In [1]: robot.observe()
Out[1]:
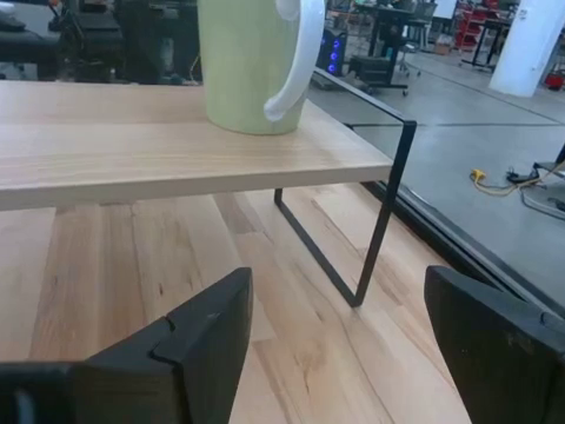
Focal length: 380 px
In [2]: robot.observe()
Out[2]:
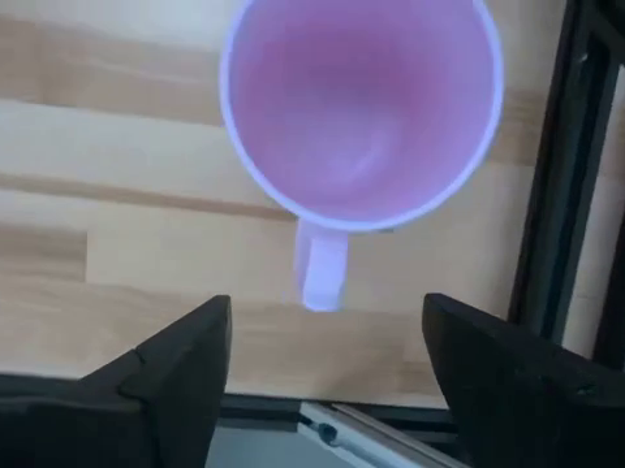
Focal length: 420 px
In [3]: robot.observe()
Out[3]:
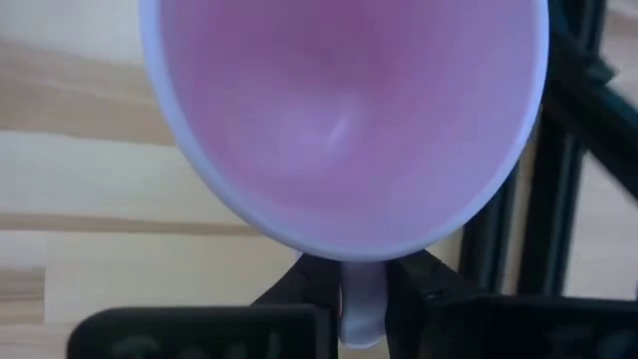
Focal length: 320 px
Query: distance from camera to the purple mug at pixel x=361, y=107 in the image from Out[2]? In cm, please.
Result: 21.4 cm
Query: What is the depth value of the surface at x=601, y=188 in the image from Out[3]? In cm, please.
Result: 25.1 cm
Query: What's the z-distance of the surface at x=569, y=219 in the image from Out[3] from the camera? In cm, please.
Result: 21.9 cm
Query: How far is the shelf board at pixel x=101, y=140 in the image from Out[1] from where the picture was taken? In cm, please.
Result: 24.9 cm
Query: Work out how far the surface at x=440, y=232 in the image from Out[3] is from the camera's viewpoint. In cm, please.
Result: 7.5 cm
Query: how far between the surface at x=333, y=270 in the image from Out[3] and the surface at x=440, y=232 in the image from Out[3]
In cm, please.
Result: 2.6 cm
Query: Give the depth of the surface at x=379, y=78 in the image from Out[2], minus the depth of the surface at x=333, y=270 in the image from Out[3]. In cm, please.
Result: 13.5 cm
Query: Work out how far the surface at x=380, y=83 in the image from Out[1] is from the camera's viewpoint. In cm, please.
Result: 465.8 cm
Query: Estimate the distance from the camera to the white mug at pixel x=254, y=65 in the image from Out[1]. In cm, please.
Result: 26.2 cm
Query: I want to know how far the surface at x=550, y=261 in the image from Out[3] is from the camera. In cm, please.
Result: 21.8 cm
